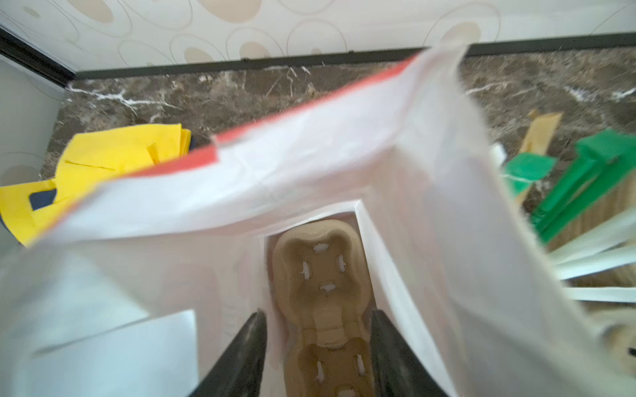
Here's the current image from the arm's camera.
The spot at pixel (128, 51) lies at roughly 416 mm from the camera.
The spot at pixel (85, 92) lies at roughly 433 mm from the camera.
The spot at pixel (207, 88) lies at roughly 386 mm from the camera.
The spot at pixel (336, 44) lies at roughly 370 mm from the camera.
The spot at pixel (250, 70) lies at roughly 379 mm from the camera.
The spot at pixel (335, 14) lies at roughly 327 mm from the camera.
